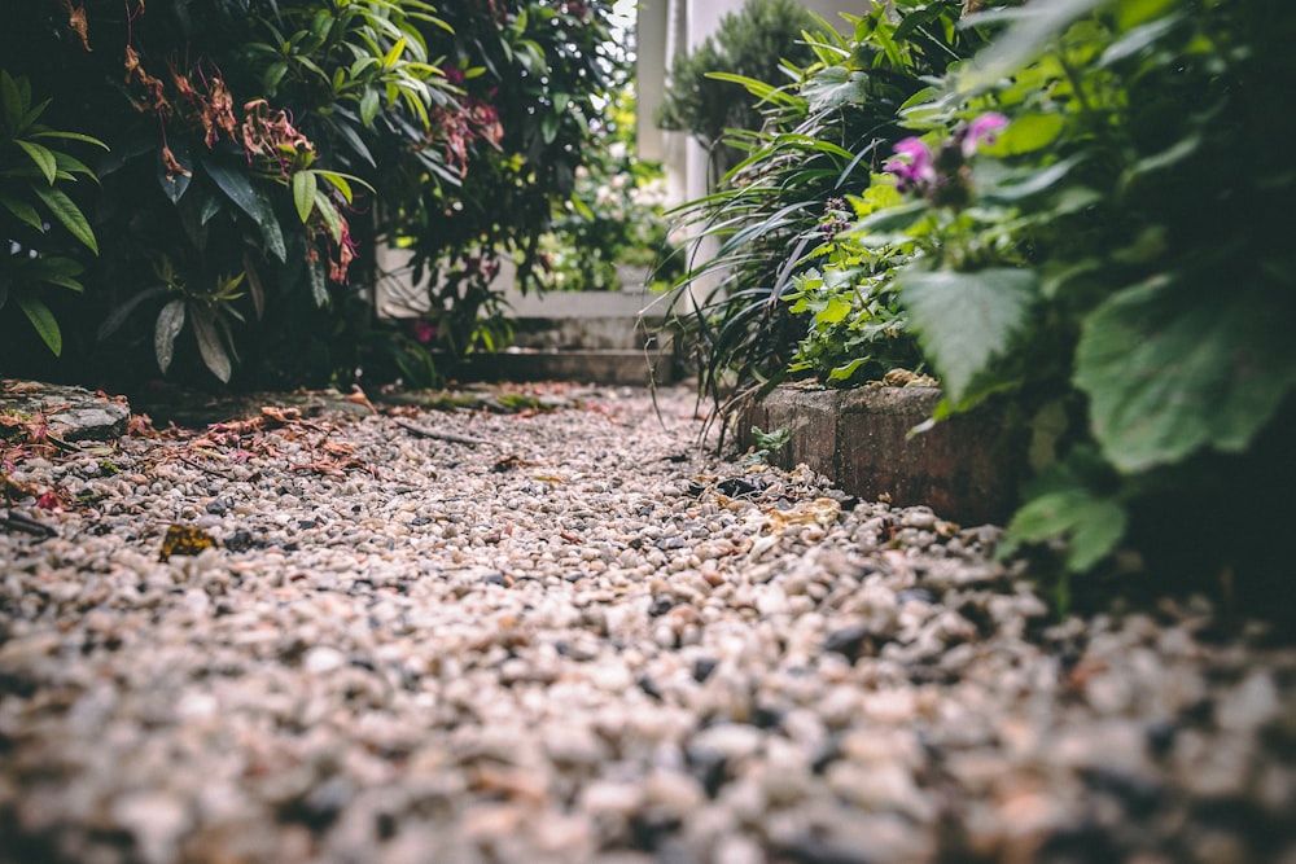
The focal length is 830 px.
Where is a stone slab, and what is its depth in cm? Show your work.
Pixel: (893, 451)
Edge pixels: (748, 412), (1018, 479)
Size in the image = sqrt((1018 - 748)**2 + (479 - 412)**2) = 278 px
Physical size ~ 19.3 cm
Distance = focal length * physical size / size in the image = 830 * 19.3 / 278 = 57.6 cm
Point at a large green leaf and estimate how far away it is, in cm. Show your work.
Pixel: (966, 318)
Edge pixels: (923, 343), (1037, 276)
Size in the image = sqrt((1037 - 923)**2 + (343 - 276)**2) = 132 px
Physical size ~ 6.4 cm
Distance = focal length * physical size / size in the image = 830 * 6.4 / 132 = 40.2 cm
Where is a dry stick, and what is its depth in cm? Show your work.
Pixel: (438, 434)
Edge pixels: (392, 420), (487, 443)
Size in the image = sqrt((487 - 392)**2 + (443 - 420)**2) = 98 px
Physical size ~ 11.7 cm
Distance = focal length * physical size / size in the image = 830 * 11.7 / 98 = 99.1 cm
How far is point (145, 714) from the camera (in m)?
0.368
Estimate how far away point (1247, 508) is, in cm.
41.1
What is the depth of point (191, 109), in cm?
84.3
